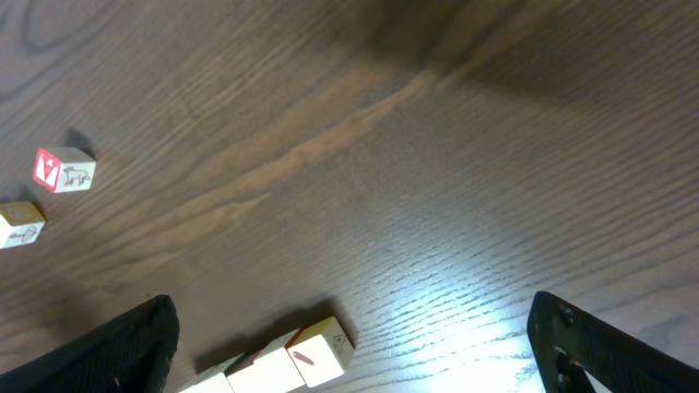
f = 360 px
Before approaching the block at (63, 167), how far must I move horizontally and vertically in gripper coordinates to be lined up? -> left: 23.5 centimeters / down: 2.9 centimeters
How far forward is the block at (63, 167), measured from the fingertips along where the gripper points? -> 20.0 centimeters
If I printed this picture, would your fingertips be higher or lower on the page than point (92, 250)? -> lower
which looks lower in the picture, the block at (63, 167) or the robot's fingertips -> the robot's fingertips
